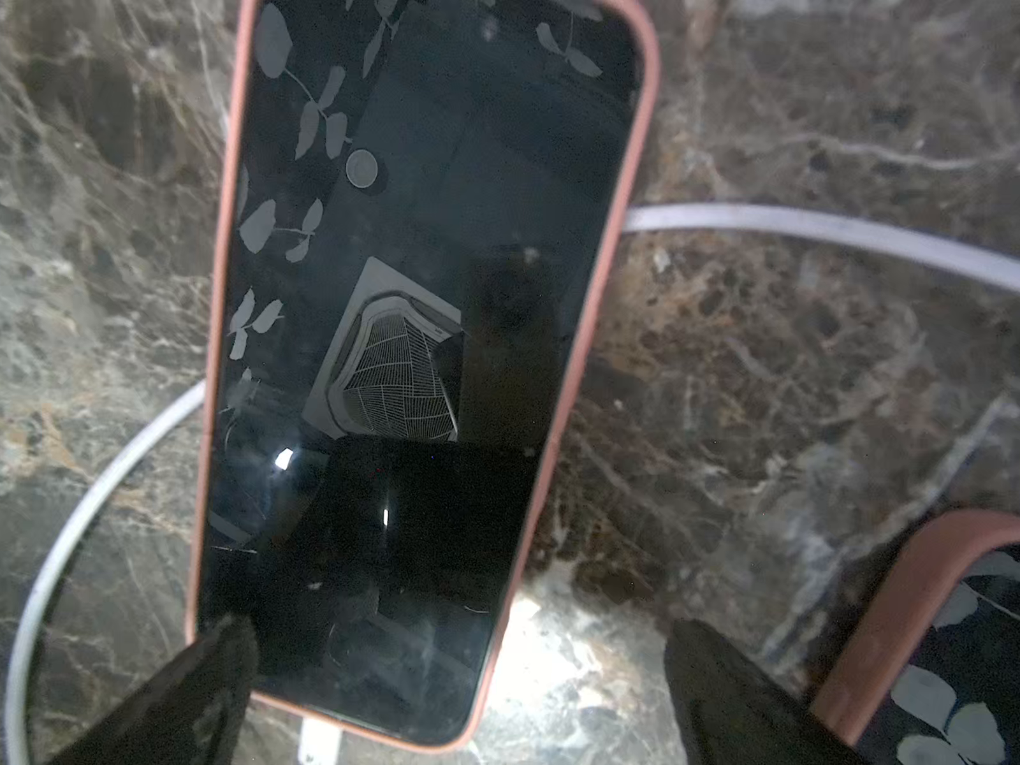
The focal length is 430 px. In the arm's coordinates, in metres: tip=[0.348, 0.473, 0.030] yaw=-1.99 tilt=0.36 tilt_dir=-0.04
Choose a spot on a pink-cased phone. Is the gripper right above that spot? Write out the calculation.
Pink-cased phone: pixel (645, 97)
Spot straight below the gripper: (459, 621)
Gap right in the picture ≈ 0.036 m
Gap up in the picture ≈ 0.104 m
Picture right, in the arm's axes = (cos(yaw), sin(yaw)) = (cos(-1.99), sin(-1.99)) = (-0.407, -0.913)
Picture up, in the arm's axes = (-sin(yaw), cos(yaw)) = (0.913, -0.407)
Move = gap right × picture right + gap up × picture up = 0.036 × (-0.407, -0.913) + 0.104 × (0.913, -0.407) = (0.080, -0.075) m
New position = tip + move = (0.348, 0.473) + (0.080, -0.075) = (0.428, 0.398) m
Distance to move = √(0.080² + (-0.075)²) = 0.110 m
Lined up (within 0.02 m)? 0.110 ≥ 0.02, so no
